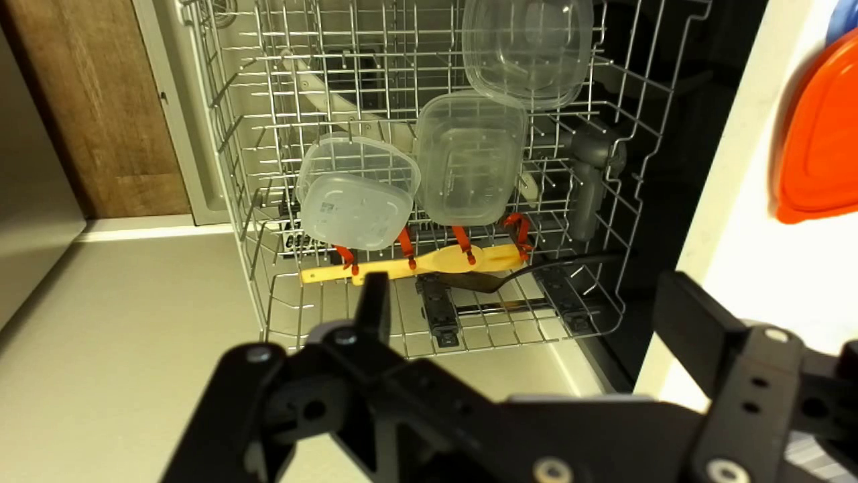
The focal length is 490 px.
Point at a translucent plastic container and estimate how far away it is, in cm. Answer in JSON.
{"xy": [525, 35], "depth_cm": 59.8}
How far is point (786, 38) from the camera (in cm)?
33.3
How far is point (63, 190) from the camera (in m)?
1.065
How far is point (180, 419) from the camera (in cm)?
76.3
